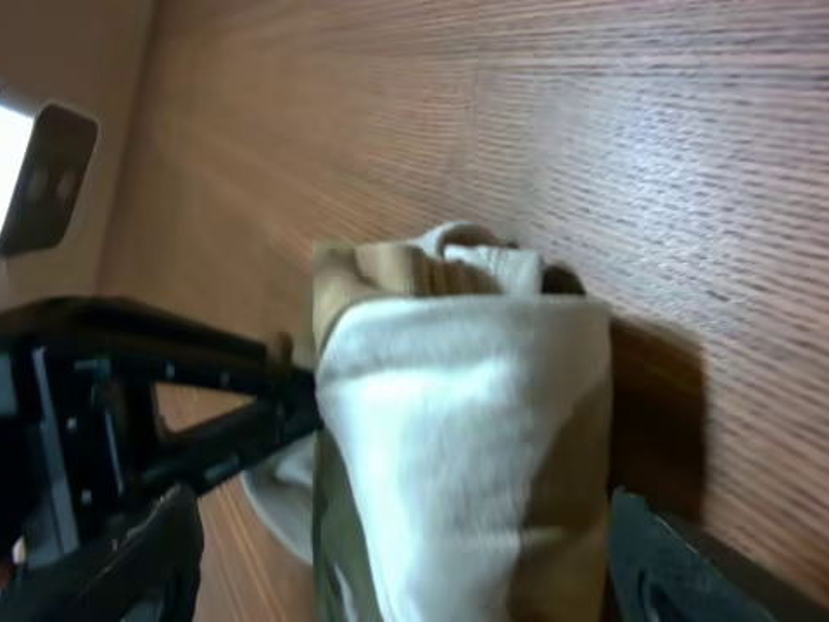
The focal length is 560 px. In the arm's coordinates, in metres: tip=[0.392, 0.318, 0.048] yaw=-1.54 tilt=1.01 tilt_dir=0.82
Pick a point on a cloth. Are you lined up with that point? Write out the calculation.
Cloth: at (463, 391)
Where the gripper would land if lowered straight down: (535, 500)
Gap right in the image ~ -0.008 m
Gap up in the image ~ 0.022 m
Image right, in the arm's axes = (cos(yaw), sin(yaw)) = (cos(-1.54), sin(-1.54)) = (0.031, -1.000)
Image up, in the arm's axes = (-sin(yaw), cos(yaw)) = (1.000, 0.031)
Move = gap right * image right + gap up * image up = -0.008 * (0.031, -1.000) + 0.022 * (1.000, 0.031) = (0.022, 0.009) m
New position = tip + move = (0.392, 0.318) + (0.022, 0.009) = (0.414, 0.327) m
Length of the move = sqrt(0.022**2 + 0.009**2) = 0.024 m
Lined up (within 0.02 m)? 0.024 >= 0.02, so no
